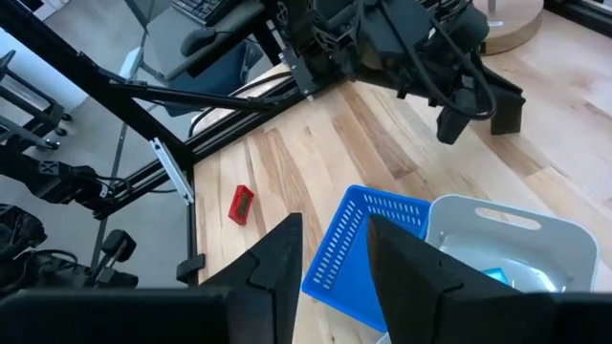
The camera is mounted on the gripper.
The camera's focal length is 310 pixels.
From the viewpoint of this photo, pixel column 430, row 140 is 0.476 metres away.
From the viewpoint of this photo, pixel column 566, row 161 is 0.377 metres away.
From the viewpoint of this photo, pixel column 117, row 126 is 3.197 metres away.
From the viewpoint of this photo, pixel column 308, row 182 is 0.538 metres away.
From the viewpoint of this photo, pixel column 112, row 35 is 4.805 metres away.
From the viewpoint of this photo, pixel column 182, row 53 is 0.908 metres away.
